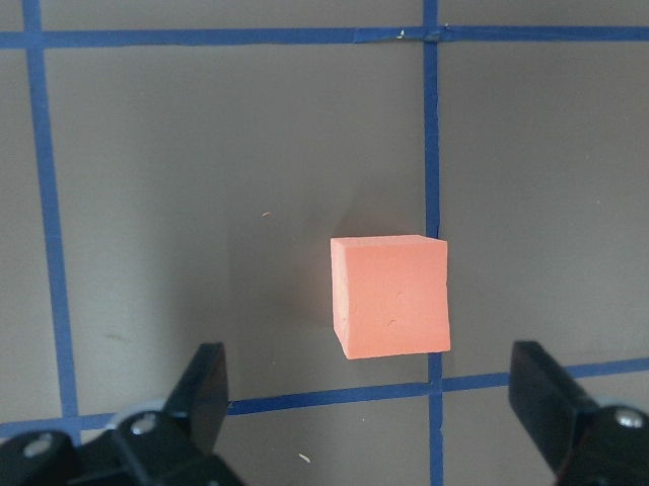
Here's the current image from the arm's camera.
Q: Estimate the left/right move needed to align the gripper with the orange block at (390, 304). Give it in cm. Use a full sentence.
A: The lateral shift required before the jaws line up with the orange block at (390, 304) is 1.8 centimetres to the right.
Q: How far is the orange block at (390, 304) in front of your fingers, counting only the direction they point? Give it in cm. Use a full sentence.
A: Depth-wise, along the approach, the orange block at (390, 304) lies in front of the fingers by 9.6 centimetres.
